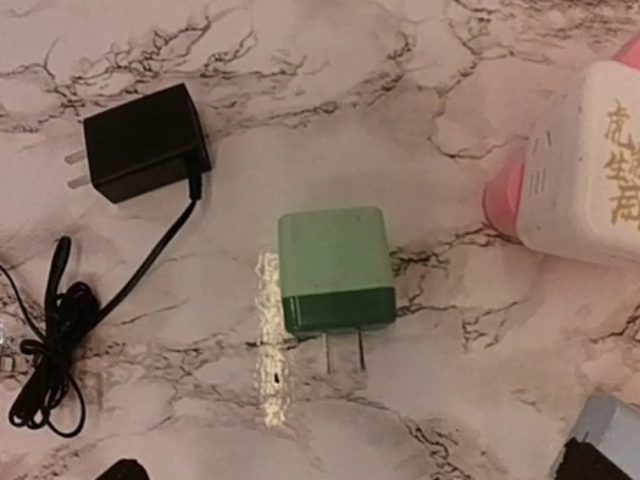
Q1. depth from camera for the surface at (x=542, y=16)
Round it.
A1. 24 centimetres

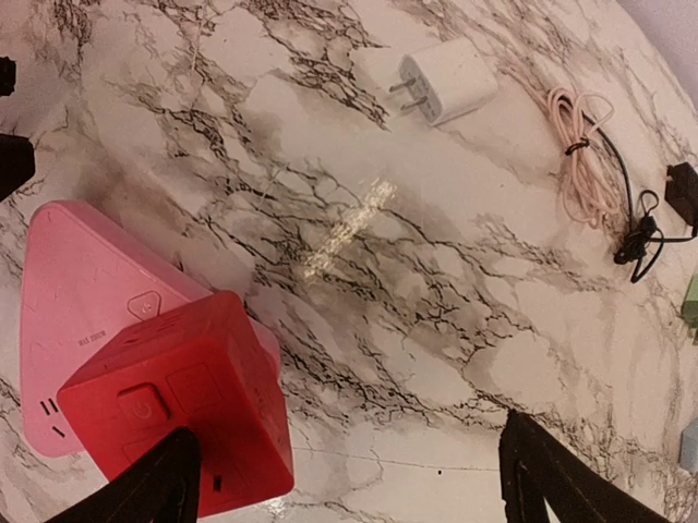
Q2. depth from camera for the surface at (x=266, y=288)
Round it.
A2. 19 centimetres

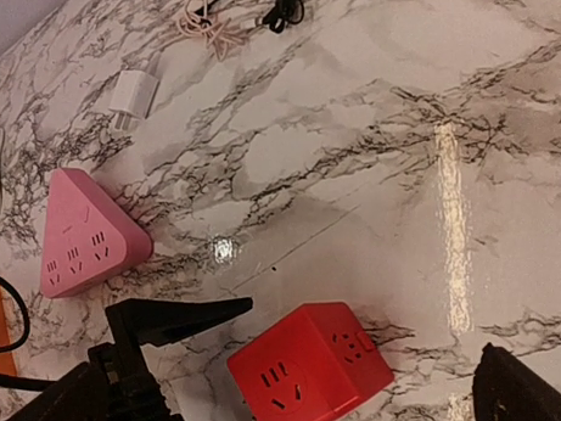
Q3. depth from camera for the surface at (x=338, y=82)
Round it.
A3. 29 centimetres

